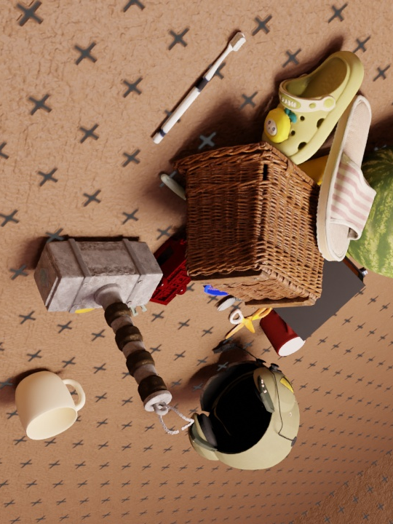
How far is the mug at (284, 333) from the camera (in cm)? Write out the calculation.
Edge pixels: (262, 318), (296, 351)
True size across the line of sight ≈ 10.3 cm
Size in pixels = sqrt((296 - 262)^2 + (351 - 318)^2) = 47 px
Focal length ≈ 670 px
Depth = focal length * true size / size in pixels = 670 * 10.3 / 47 = 146.8 cm
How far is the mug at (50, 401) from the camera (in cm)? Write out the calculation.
Edge pixels: (15, 400), (85, 400)
True size across the line of sight ≈ 12.8 cm
Size in pixels = 85 - 15 = 70 px
Depth = focal length * true size / size in pixels = 670 * 12.8 / 70 = 122.5 cm
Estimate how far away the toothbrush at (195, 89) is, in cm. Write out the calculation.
Edge pixels: (243, 34), (153, 142)
True size across the line of sight ≈ 18.7 cm
Size in pixels = sqrt((243 - 153)^2 + (142 - 34)^2) = 141 px
Depth = focal length * true size / size in pixels = 670 * 18.7 / 141 = 88.9 cm
